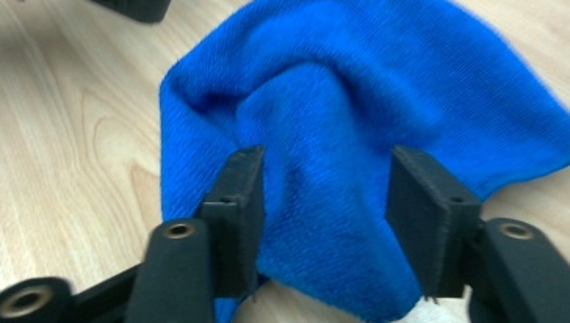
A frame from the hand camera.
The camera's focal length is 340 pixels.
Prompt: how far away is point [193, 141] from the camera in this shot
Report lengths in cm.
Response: roughly 13.7 cm

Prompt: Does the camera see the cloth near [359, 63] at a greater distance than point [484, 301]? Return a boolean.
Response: true

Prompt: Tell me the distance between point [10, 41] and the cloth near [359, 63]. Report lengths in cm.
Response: roughly 25.1 cm

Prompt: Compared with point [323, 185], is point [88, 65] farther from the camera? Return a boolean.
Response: true

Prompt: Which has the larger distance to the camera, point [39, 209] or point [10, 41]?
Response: point [10, 41]

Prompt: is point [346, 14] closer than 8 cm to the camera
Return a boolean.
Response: false

